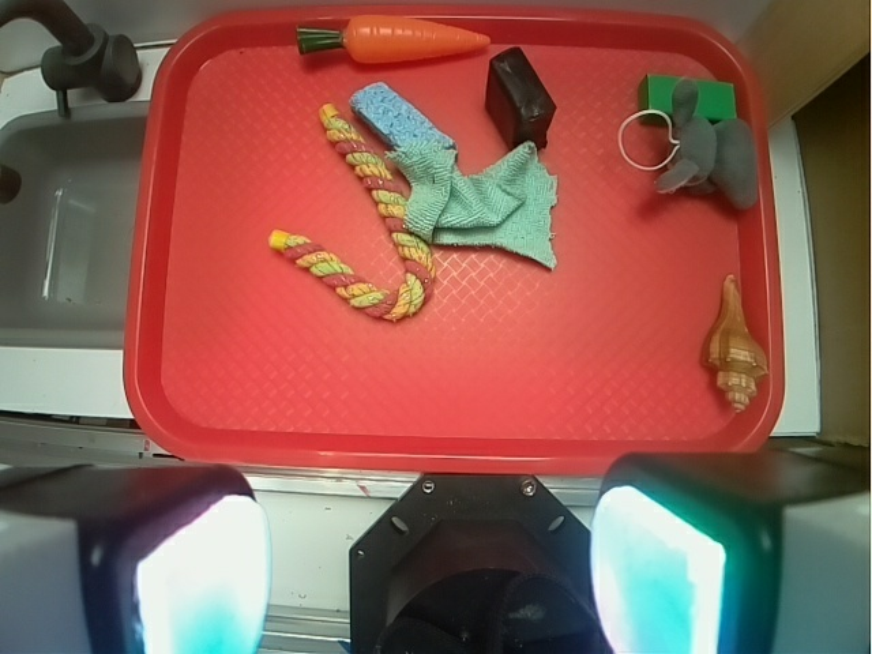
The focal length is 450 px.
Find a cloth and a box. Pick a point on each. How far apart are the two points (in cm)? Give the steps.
Cloth: at (484, 205), depth ~ 29.3 cm
Box: at (519, 96), depth ~ 28.0 cm
Gap in the image plane ~ 7.0 cm
Depth gap = 29.3 - 28.0 = 1.3 cm
Straight-line distance = sqrt(gap in the image plane**2 + depth gap**2) = sqrt(7.0**2 + 1.3**2) = 7.1 cm
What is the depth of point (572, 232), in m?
0.31
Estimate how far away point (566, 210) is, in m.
0.31
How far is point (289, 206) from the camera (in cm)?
31.4
